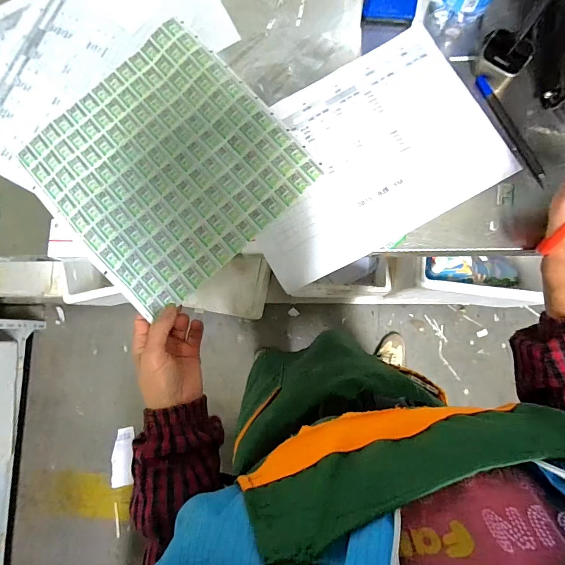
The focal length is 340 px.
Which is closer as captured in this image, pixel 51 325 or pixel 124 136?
pixel 124 136

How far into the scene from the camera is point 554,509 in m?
0.196

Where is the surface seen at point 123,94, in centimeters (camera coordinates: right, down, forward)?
(-19.6, -23.1, 42.2)

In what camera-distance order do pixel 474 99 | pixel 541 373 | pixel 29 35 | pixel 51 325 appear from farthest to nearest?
pixel 51 325
pixel 29 35
pixel 474 99
pixel 541 373

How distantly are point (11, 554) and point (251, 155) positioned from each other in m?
1.596

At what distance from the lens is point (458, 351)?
1333mm

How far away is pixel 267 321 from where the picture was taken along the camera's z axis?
132.8cm

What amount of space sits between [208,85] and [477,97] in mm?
314

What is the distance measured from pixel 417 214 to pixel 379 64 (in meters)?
0.188

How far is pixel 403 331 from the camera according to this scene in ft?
4.411

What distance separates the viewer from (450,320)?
1350 mm

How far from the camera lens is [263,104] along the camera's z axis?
0.405m

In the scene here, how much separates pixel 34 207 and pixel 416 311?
126.2 centimetres

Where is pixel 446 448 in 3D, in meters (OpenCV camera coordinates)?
(0.113, 0.114, 0.235)

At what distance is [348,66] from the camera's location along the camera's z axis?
410 millimetres

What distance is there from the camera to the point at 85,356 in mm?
1305

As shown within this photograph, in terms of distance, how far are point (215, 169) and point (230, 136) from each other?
4.3 cm

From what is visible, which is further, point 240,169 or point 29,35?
point 29,35

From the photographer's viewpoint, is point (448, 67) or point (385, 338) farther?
point (385, 338)

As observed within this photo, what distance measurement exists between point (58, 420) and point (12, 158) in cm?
118.7

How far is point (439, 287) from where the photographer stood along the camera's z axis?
0.788m

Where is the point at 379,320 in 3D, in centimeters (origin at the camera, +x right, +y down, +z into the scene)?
(38.3, 14.8, 135.2)

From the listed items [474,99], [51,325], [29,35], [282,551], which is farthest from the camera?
[51,325]
